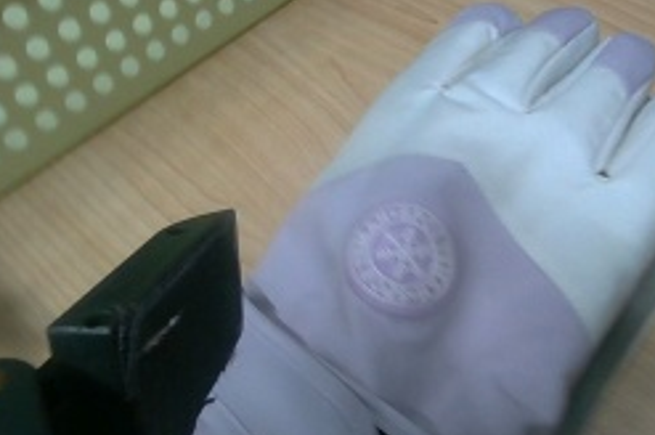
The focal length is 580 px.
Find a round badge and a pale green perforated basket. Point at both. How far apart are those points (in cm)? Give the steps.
Round badge: pixel (399, 245), depth ≈ 14.5 cm
Pale green perforated basket: pixel (33, 9), depth ≈ 22.7 cm
Offset across the image ≈ 17.1 cm
Depth offset = 22.7 - 14.5 = 8.2 cm
Total distance = √(offset across the image² + depth offset²) = √(17.1² + 8.2²) = 19.0 cm
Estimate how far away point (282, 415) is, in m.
0.14
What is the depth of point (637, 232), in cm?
15.2
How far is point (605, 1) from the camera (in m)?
0.32
